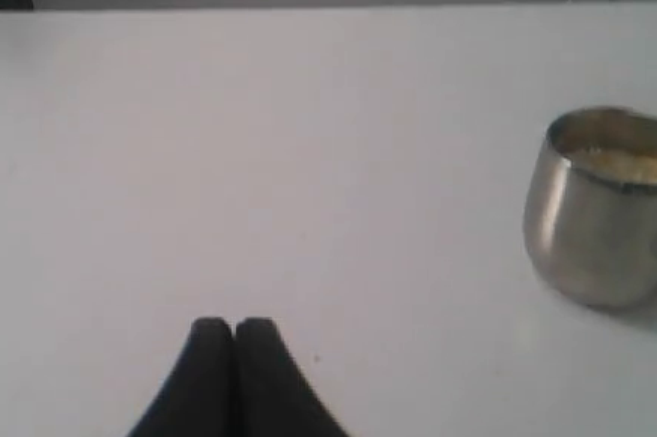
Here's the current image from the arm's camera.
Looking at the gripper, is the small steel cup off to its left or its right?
Right.

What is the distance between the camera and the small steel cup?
0.320 meters.

